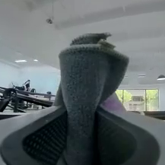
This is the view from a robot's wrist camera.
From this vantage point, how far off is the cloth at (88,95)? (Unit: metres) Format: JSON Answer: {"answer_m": 0.10}
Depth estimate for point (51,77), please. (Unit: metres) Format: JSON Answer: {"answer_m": 6.39}
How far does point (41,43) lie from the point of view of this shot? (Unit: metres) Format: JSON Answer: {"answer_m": 4.20}
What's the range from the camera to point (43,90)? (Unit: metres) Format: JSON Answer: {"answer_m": 6.26}
